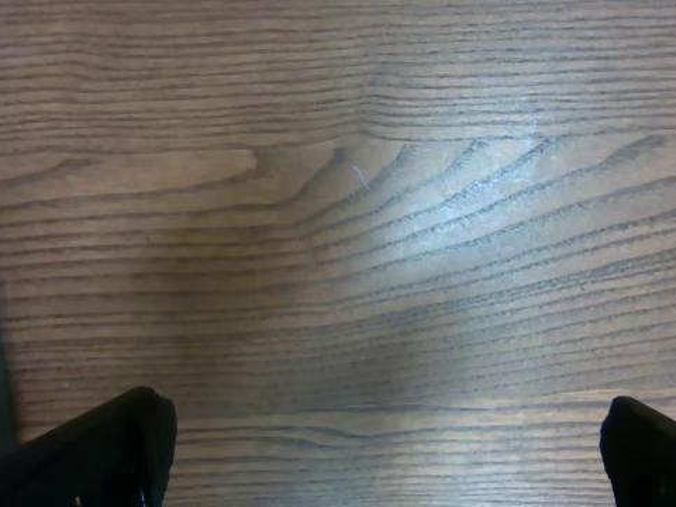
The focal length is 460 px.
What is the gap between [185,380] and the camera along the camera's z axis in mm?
219

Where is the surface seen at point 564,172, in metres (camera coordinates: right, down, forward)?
(0.103, -0.037, 0.198)

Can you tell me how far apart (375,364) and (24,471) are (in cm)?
15.9

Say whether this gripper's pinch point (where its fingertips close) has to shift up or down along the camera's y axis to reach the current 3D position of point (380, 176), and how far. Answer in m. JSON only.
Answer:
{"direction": "up", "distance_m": 0.068}

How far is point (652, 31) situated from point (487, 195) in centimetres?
10.4

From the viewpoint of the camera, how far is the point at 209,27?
0.677 ft

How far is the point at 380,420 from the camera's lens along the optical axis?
21.3 centimetres

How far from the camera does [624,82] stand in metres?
0.193

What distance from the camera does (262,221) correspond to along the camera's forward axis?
21.1 centimetres

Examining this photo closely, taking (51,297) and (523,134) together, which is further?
(51,297)

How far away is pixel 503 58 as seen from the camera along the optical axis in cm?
19.7

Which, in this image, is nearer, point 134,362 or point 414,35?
point 414,35

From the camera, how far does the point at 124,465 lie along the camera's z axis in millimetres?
86

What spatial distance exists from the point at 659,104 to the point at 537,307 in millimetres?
108

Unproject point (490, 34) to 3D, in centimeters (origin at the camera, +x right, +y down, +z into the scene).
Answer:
(6.8, -9.7, 19.7)

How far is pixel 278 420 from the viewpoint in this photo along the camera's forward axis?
8.55 inches

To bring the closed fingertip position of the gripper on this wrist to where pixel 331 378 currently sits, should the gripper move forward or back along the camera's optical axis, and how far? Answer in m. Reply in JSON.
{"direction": "forward", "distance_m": 0.119}

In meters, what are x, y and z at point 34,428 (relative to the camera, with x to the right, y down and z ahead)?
(-0.140, 0.082, 0.226)

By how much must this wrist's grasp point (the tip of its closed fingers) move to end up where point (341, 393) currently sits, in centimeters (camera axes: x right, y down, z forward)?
(-0.7, 3.1, 11.9)

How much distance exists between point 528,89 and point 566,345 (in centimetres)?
11.9

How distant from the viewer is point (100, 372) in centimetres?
22.2

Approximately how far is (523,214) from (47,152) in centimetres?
21.6

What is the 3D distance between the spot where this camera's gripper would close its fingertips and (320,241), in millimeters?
122

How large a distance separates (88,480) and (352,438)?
154 millimetres
